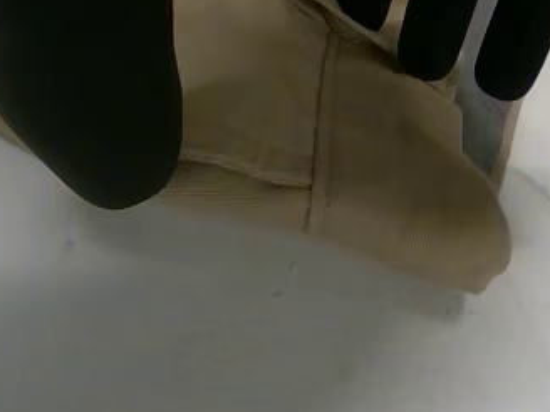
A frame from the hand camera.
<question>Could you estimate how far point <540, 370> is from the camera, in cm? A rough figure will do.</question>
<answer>15 cm.</answer>
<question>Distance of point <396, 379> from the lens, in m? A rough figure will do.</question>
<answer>0.13 m.</answer>
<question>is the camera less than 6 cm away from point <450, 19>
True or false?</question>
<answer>False.</answer>
